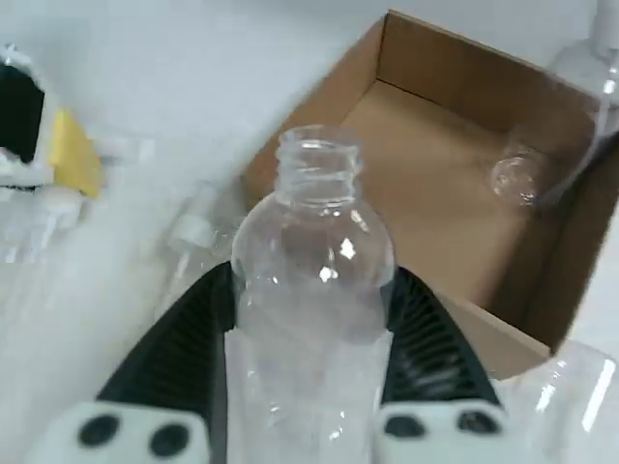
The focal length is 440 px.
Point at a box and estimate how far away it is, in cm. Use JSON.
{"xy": [430, 99], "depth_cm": 30.3}
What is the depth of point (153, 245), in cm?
26.6
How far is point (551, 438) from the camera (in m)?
0.21
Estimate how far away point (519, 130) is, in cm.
28.3
